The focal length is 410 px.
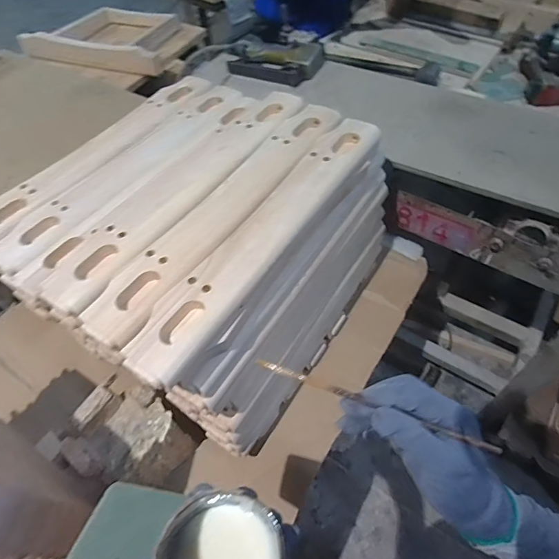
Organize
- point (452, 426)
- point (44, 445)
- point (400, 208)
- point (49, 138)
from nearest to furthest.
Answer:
1. point (452, 426)
2. point (44, 445)
3. point (400, 208)
4. point (49, 138)

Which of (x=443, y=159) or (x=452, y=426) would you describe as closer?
(x=452, y=426)

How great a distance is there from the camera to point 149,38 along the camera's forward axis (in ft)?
5.07

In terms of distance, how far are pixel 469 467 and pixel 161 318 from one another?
33.1cm

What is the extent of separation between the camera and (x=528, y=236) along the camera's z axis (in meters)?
0.72

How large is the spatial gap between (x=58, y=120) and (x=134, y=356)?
1.00 m

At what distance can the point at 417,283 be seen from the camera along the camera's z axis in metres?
0.84

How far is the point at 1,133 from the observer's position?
112.9 centimetres

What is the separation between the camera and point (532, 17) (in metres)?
1.21

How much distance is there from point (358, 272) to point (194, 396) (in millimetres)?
454

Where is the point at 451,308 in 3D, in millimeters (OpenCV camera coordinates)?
(593, 98, 1349)

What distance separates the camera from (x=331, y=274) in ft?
2.30

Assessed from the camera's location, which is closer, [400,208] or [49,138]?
[400,208]

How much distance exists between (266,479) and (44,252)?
0.50 metres

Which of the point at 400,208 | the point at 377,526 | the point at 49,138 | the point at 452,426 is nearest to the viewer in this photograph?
the point at 452,426

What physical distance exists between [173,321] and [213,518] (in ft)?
0.70

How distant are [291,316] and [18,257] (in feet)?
1.25

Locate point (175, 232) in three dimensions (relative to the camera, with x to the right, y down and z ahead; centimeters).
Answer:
(-13.2, -6.1, 53.4)

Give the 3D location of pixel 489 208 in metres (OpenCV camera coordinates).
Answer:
(0.412, -0.138, 0.762)

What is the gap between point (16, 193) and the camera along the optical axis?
0.66 metres

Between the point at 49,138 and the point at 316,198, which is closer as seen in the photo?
the point at 316,198

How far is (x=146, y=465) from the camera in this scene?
1.962 feet

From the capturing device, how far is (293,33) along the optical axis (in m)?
1.15
